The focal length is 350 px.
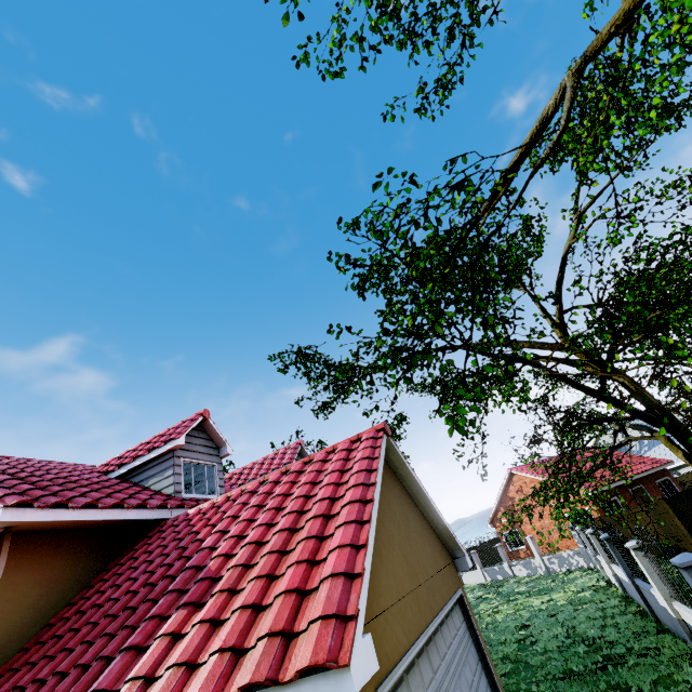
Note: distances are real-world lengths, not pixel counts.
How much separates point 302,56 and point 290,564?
28.7 feet

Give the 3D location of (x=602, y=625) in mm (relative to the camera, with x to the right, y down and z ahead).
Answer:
(8489, 9239, 11438)

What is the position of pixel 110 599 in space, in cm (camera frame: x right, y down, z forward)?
(-372, 401, 547)

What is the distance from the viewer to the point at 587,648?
36.2 ft

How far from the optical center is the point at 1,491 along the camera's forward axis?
20.1 ft

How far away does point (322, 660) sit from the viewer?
8.41ft

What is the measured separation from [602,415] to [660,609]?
23.9 feet

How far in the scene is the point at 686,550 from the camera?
54.7 feet

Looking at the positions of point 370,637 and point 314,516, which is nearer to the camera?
point 370,637

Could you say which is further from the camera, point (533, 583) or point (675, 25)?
point (533, 583)

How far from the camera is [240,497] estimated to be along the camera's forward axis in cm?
688

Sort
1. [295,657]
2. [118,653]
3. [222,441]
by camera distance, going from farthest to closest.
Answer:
[222,441] → [118,653] → [295,657]

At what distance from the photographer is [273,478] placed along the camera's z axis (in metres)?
6.95

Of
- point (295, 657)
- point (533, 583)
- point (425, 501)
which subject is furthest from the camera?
point (533, 583)

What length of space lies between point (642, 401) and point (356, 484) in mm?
10380

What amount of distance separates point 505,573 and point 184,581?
96.3 ft

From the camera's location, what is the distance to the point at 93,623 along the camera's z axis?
5.06 meters

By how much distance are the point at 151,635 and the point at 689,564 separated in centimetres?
880

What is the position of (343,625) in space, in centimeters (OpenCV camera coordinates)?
(-2, 230, 285)

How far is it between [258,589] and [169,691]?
1.02 m

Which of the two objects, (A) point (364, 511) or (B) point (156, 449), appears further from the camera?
(B) point (156, 449)

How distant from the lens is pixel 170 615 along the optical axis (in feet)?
14.1

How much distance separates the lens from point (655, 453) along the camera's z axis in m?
36.1
